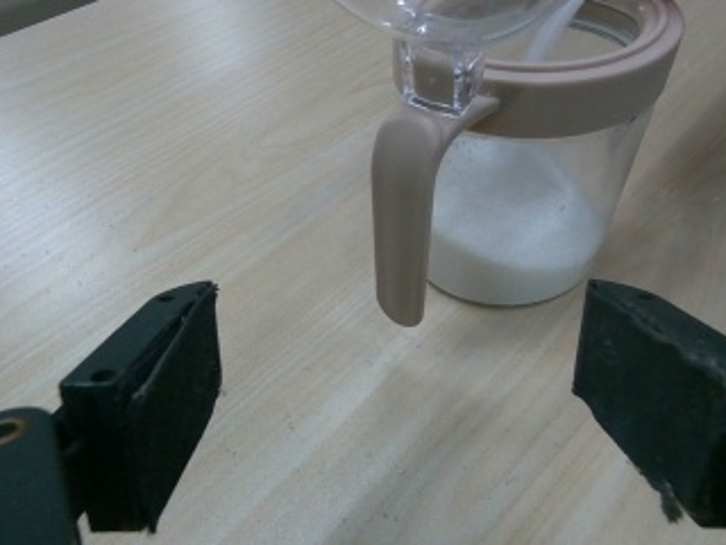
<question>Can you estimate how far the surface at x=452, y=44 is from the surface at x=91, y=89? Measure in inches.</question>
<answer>11.9</answer>
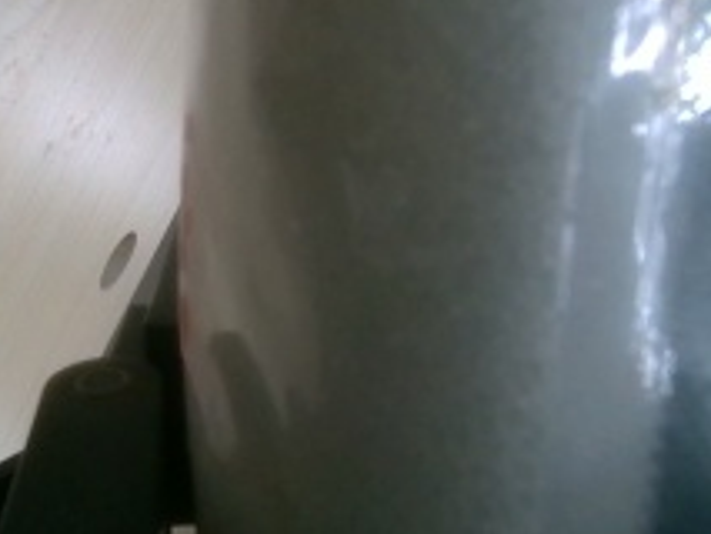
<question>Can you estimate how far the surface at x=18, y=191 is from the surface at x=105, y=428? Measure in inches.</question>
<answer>12.5</answer>
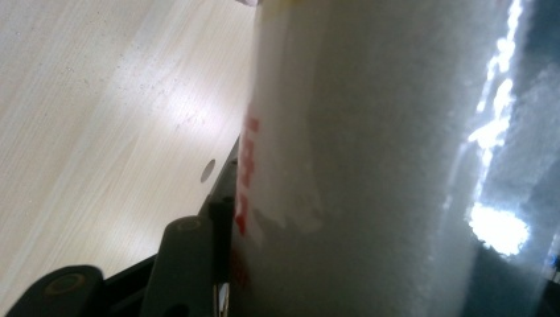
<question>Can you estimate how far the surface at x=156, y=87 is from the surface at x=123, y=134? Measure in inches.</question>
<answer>2.1</answer>
